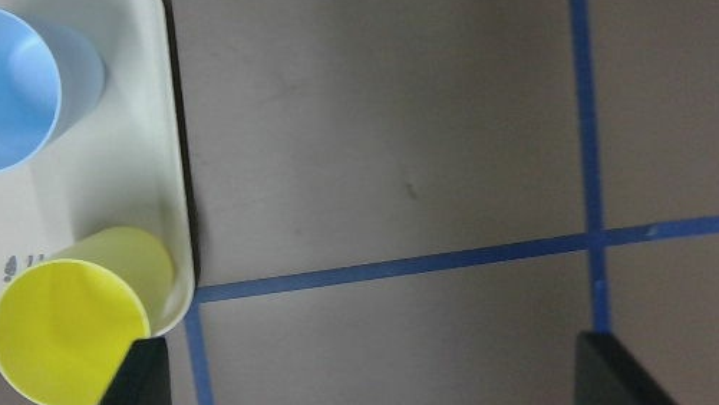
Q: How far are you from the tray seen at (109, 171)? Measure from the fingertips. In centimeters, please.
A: approx 26.3 centimeters
